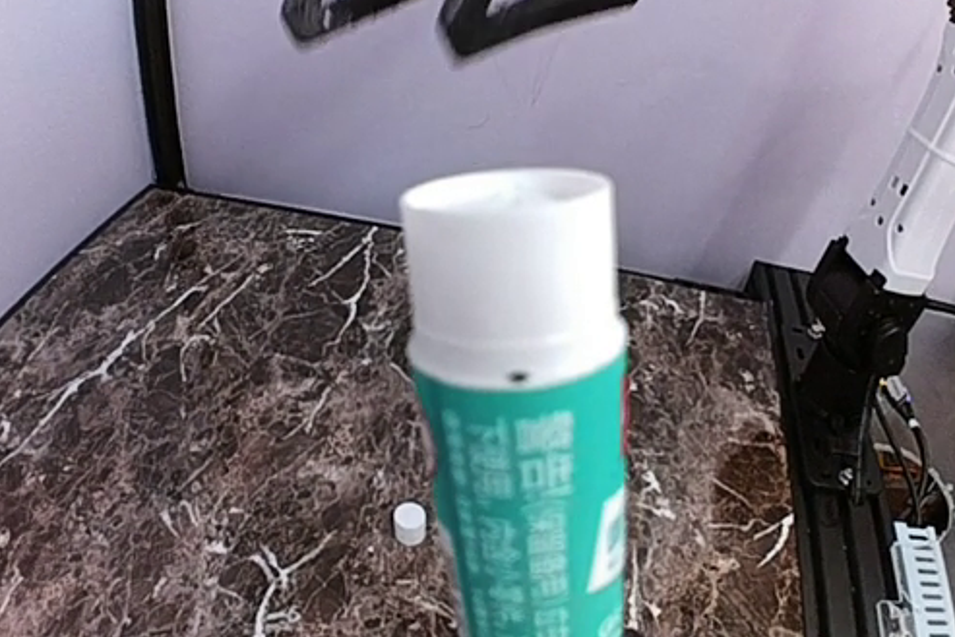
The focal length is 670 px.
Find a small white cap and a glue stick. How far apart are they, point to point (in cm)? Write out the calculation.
Small white cap: at (411, 515), depth ≈ 39.3 cm
Glue stick: at (518, 347), depth ≈ 5.0 cm
Difference across the image ≈ 14.5 cm
Depth difference = 39.3 − 5.0 = 34.3 cm
Distance = √(difference across the image² + depth difference²) = √(14.5² + 34.3²) = 37.2 cm
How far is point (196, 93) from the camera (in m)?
0.709
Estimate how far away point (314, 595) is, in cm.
35.8
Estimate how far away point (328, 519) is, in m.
0.403
